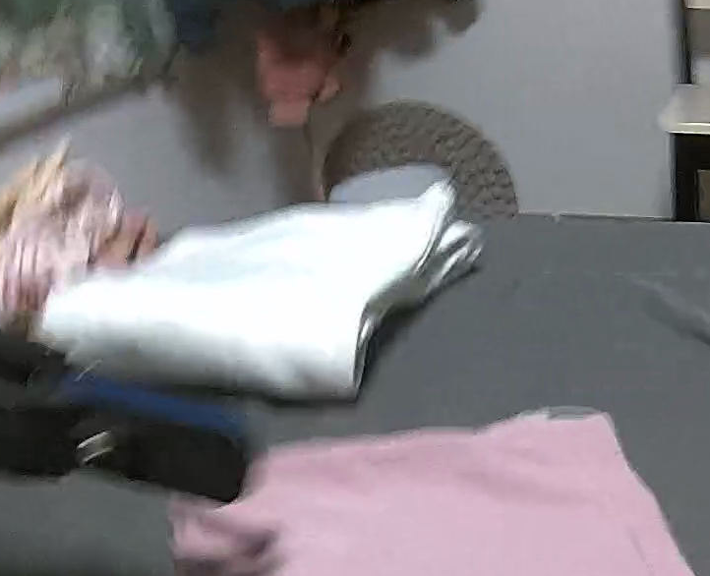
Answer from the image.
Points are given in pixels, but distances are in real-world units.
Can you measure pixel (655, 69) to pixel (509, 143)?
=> roughly 15 in
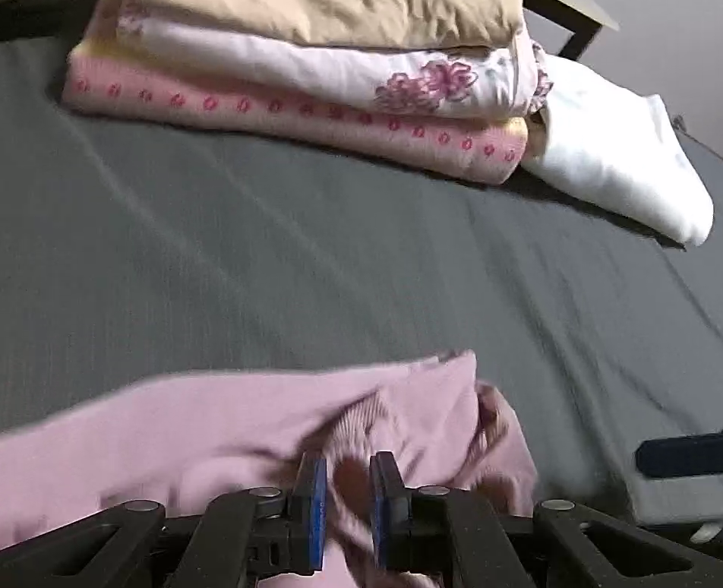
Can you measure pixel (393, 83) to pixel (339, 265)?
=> roughly 4 in
